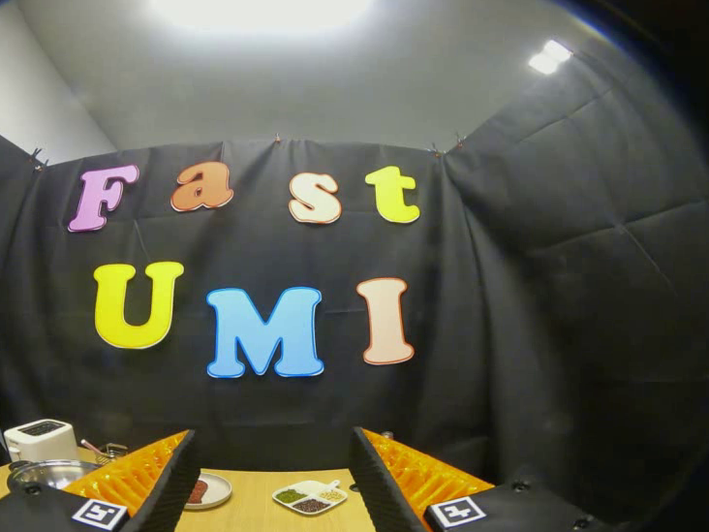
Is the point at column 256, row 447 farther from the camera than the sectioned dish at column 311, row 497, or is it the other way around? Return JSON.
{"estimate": "point at column 256, row 447"}
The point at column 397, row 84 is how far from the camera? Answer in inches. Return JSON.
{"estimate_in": 82.6}
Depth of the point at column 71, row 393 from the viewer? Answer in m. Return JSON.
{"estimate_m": 0.618}
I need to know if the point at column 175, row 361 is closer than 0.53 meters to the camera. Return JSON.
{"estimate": false}
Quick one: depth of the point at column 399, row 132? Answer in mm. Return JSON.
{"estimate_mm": 2634}
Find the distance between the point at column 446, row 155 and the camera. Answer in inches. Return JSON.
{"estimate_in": 50.8}
